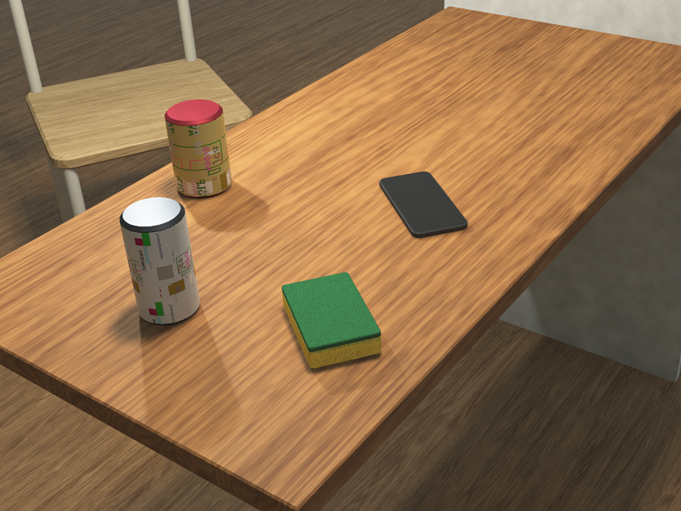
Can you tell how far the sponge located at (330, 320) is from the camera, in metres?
Approximately 0.922 m

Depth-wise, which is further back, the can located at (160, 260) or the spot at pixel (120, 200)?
The spot at pixel (120, 200)

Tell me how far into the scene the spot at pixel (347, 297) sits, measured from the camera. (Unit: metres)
Approximately 0.953 m

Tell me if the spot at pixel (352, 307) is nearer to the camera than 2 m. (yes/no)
Yes

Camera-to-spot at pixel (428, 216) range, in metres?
Approximately 1.121 m

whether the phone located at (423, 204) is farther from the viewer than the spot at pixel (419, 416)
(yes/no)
No

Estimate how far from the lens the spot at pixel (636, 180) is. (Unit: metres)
Approximately 1.737 m

